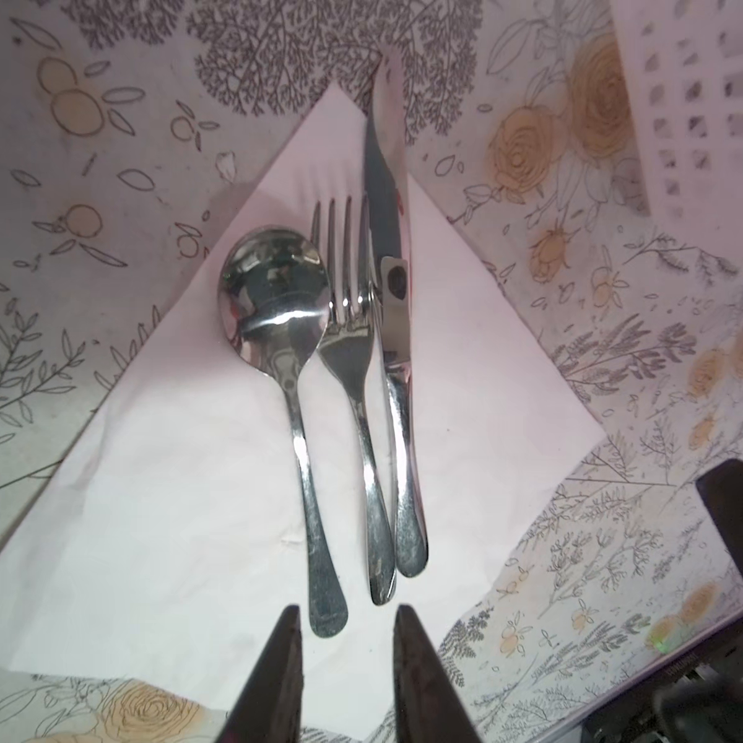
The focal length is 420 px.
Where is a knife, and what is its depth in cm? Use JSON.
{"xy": [386, 176], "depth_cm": 13.6}
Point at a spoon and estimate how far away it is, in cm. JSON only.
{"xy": [275, 287], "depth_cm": 11.3}
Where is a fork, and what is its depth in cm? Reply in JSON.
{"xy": [345, 349], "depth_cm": 14.9}
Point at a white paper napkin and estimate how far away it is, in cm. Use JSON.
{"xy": [147, 574], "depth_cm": 14.8}
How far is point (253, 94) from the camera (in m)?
0.118
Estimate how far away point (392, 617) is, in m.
0.202
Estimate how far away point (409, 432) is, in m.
0.171
